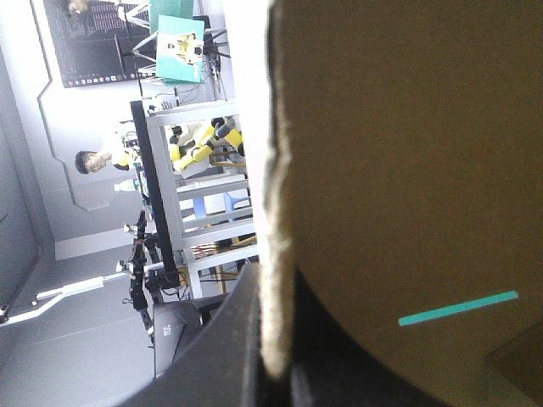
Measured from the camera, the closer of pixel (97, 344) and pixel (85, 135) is pixel (97, 344).
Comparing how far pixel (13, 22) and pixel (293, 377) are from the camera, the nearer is pixel (293, 377).
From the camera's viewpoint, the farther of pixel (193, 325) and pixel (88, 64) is pixel (88, 64).
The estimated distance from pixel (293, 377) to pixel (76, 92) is 4.41 metres.
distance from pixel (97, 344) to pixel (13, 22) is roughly 2.96 metres
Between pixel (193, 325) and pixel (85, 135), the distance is 3.28 metres.
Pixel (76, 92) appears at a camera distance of 3.99 metres.
